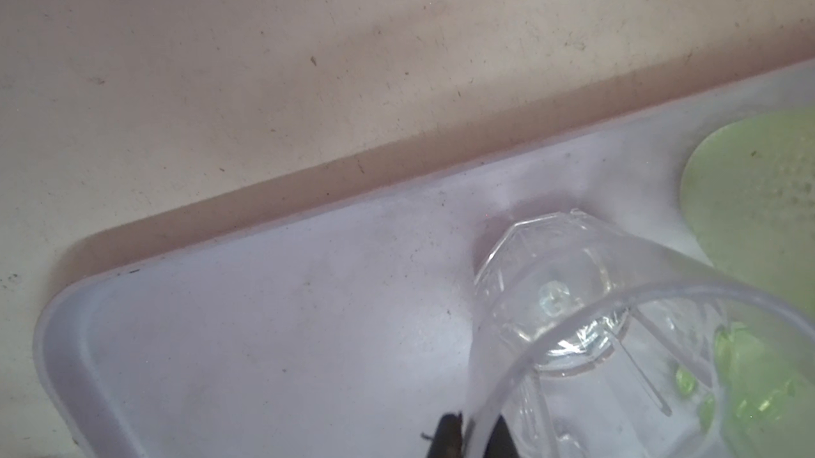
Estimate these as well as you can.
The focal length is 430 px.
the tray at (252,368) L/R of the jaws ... left
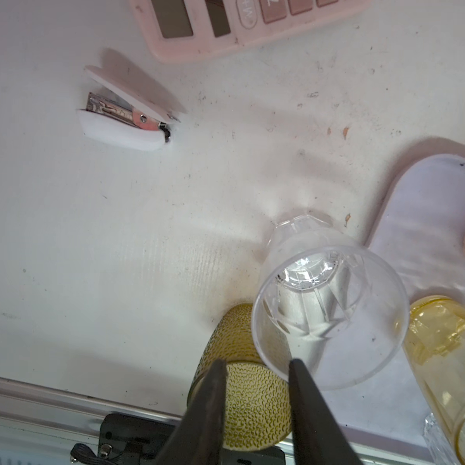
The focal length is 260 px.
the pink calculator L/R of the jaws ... left
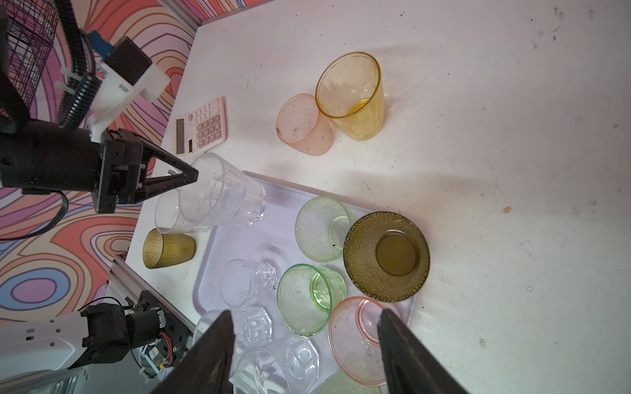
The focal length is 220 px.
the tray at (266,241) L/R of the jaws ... left
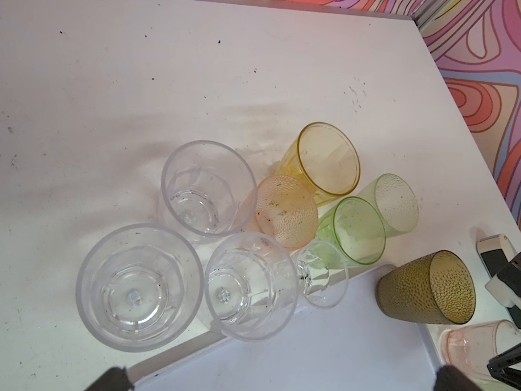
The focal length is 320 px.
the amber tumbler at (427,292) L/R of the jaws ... right
